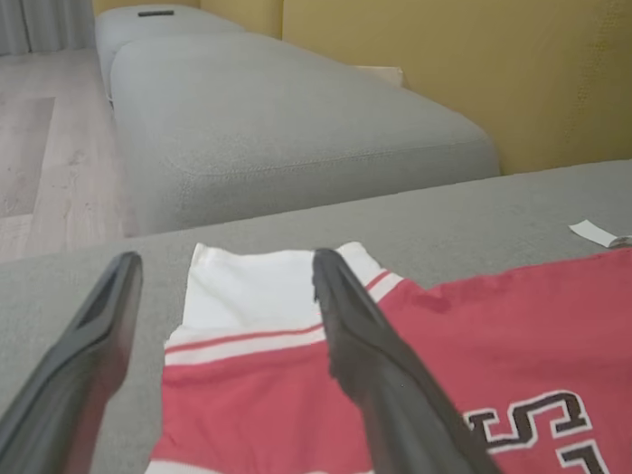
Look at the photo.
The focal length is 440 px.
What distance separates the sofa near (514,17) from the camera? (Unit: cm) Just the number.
76

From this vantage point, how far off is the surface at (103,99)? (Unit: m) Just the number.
1.95

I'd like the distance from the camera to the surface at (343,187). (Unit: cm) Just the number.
65

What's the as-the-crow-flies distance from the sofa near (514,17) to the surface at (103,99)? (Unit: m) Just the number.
1.80

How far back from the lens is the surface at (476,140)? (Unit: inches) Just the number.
30

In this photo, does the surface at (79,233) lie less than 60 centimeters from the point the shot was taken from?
No

